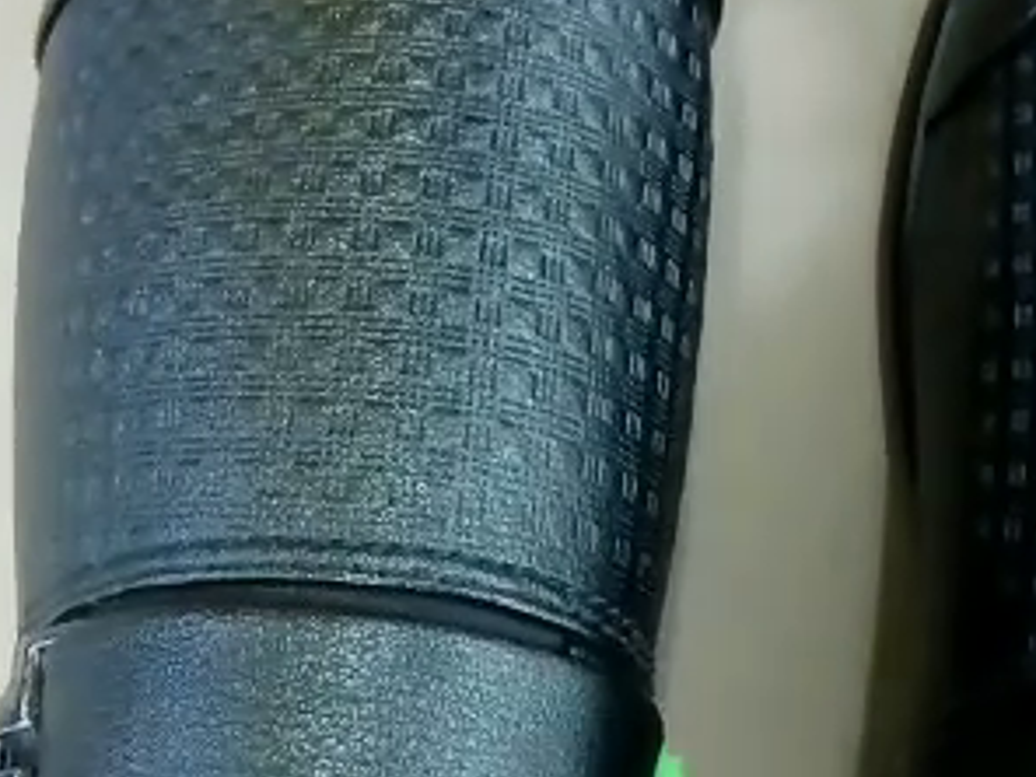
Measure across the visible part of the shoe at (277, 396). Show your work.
True size: about 7.0 cm
Endpoints: (19, 372), (685, 435)
Size in the image = sqrt((685 - 19)^2 + (435 - 372)^2) = 669 px
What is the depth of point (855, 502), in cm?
18.8
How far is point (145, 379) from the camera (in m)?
0.114
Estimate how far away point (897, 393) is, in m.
0.172
